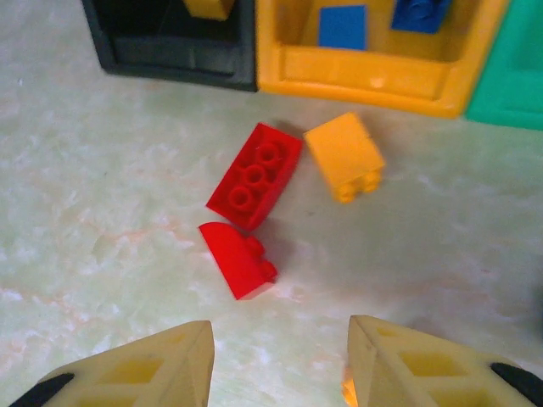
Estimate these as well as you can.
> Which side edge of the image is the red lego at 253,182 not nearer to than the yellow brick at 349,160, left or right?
right
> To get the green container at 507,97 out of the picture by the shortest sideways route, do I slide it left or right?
right
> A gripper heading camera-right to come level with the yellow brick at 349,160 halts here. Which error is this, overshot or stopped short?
stopped short
